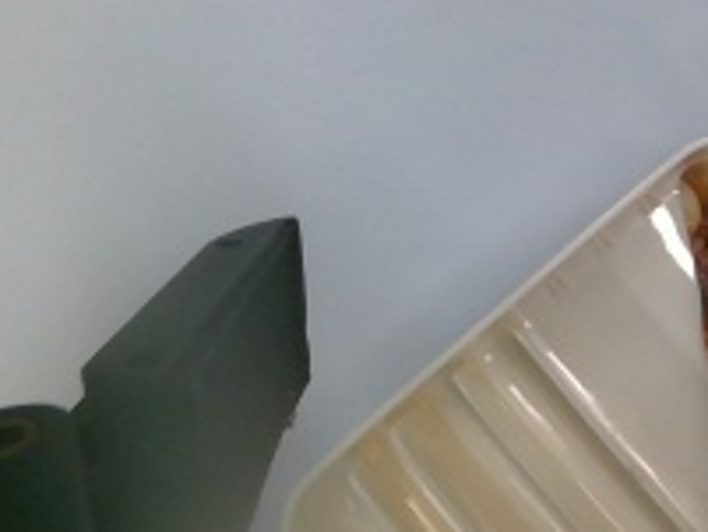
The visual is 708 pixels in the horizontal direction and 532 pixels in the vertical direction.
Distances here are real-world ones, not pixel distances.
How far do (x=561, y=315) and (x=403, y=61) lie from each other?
0.127 m

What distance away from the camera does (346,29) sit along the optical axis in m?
0.332

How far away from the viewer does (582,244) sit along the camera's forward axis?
12.00 inches

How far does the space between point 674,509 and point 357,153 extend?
0.649 ft

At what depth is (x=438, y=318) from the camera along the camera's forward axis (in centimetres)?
32.6

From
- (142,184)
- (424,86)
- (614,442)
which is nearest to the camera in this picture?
(614,442)

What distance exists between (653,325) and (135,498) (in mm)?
267

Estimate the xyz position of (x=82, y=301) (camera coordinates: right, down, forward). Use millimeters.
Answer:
(-114, 14, 360)

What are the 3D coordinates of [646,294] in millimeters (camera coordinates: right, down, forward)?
(119, 12, 300)

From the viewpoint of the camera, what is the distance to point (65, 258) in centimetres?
36.2

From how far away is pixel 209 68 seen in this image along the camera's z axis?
345mm

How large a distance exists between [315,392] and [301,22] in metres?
0.159

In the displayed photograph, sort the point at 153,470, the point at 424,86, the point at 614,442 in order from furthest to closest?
the point at 424,86, the point at 614,442, the point at 153,470

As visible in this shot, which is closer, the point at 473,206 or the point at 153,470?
the point at 153,470

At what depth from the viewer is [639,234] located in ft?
0.984

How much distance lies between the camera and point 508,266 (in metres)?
0.319

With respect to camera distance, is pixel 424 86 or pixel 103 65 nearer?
pixel 424 86

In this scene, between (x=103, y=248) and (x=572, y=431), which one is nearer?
(x=572, y=431)

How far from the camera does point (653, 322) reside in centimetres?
29.9

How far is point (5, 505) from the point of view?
0.205 ft

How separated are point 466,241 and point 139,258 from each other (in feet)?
0.467

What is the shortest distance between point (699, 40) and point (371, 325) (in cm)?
18.5

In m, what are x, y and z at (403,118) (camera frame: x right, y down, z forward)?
(0.022, -0.064, 0.328)
